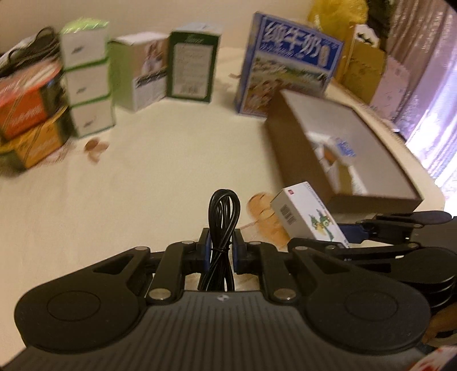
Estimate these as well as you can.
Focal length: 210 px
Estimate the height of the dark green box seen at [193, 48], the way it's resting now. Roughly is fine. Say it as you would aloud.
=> eight inches
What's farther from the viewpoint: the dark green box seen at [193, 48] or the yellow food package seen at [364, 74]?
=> the yellow food package
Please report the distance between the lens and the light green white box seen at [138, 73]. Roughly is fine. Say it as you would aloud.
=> seventeen inches
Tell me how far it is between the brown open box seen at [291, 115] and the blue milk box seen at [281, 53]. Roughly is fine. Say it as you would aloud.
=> seven inches
